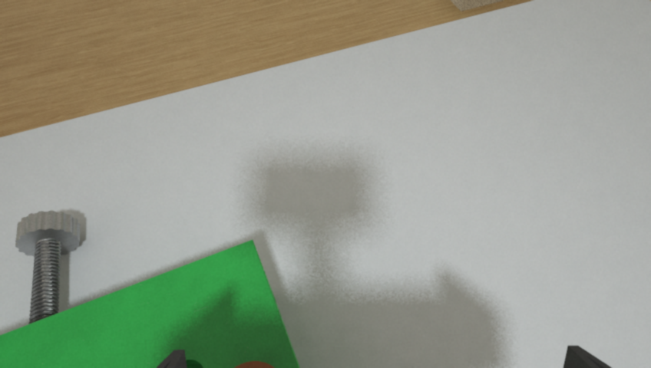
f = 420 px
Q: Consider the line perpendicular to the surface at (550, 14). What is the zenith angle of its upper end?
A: about 0 degrees
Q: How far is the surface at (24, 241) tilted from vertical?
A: about 0 degrees
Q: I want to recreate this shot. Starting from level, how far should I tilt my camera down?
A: about 55 degrees
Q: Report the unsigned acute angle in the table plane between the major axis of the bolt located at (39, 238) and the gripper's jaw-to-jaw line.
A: about 72 degrees
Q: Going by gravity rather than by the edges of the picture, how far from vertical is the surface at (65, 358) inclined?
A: about 90 degrees
